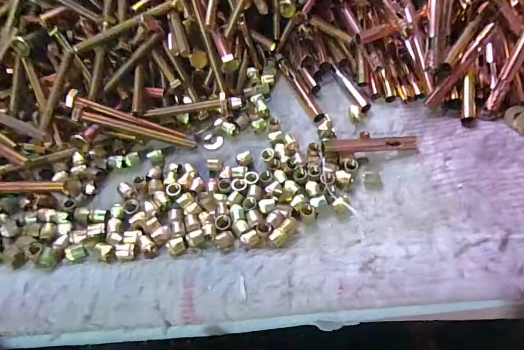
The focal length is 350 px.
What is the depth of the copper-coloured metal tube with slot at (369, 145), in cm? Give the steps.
Endpoints: (322, 147), (416, 142)
Actual size: about 8.4 cm
Apparent size = sqrt((416 - 322)^2 + (147 - 142)^2) = 94 px
Distance from the camera = focal length * actual size / apparent size = 350 * 8.4 / 94 = 31.3 cm
